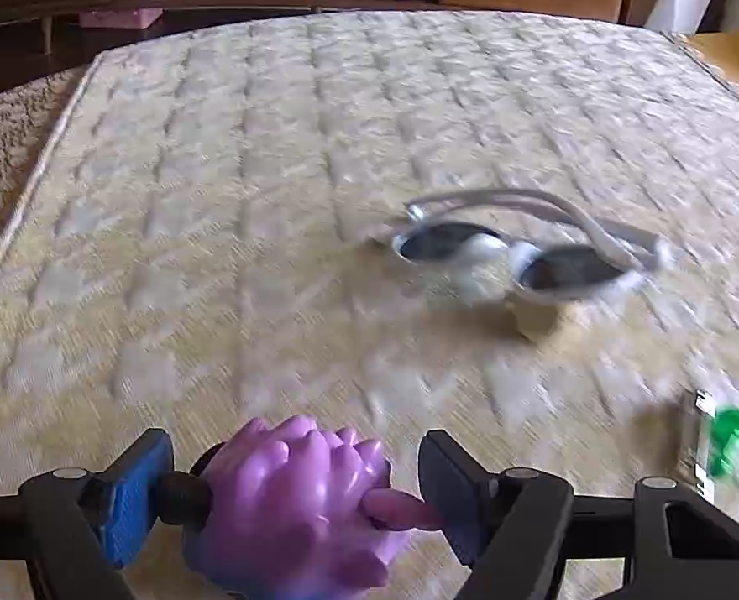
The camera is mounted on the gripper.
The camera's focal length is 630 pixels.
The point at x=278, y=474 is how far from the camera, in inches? around 4.8 in
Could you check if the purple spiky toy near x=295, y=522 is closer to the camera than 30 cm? yes
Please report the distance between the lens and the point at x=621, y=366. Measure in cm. around 23.1 cm
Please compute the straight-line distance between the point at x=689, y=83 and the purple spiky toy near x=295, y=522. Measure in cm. around 49.4 cm
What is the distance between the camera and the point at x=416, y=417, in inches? around 8.2 in
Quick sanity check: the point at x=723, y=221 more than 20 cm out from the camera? yes
